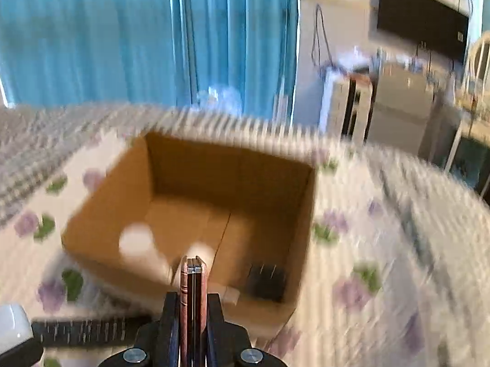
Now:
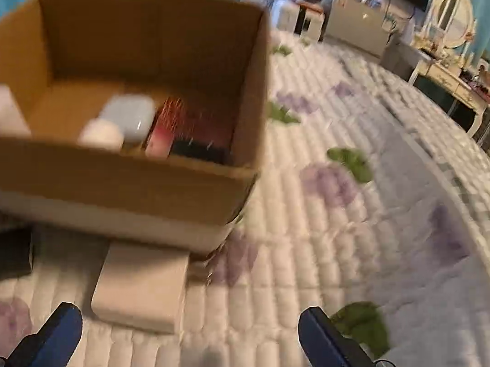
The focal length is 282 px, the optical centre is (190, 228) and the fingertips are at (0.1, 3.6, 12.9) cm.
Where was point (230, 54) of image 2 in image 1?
[289, 191]
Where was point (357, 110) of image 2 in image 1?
[381, 230]
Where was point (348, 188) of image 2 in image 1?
[362, 298]
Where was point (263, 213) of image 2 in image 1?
[305, 313]
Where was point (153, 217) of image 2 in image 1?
[236, 321]
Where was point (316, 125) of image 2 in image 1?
[349, 242]
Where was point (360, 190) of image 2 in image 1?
[370, 298]
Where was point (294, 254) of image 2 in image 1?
[321, 340]
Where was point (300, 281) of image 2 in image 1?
[323, 357]
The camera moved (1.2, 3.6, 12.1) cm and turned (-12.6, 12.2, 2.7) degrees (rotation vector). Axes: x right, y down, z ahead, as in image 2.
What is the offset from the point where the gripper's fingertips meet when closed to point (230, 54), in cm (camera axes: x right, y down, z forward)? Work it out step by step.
Same point in image 1: (289, 191)
Lens distortion: too large to triangulate
Depth by eye ≈ 22.3 cm
Right of the camera ≈ 3.7 cm
Down from the camera ≈ -16.1 cm
Offset = (right, down, depth) - fingertips = (3.7, -16.1, 22.3) - (0.1, 3.6, 12.9) = (3.6, -19.7, 9.4) cm
Between the fingers? no
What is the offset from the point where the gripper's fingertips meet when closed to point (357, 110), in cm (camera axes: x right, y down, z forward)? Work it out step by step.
Same point in image 1: (381, 230)
Lens distortion: too large to triangulate
Depth by eye ≈ 23.2 cm
Right of the camera ≈ 16.9 cm
Down from the camera ≈ -12.0 cm
Offset = (right, down, depth) - fingertips = (16.9, -12.0, 23.2) - (0.1, 3.6, 12.9) = (16.8, -15.6, 10.3) cm
Between the fingers? no
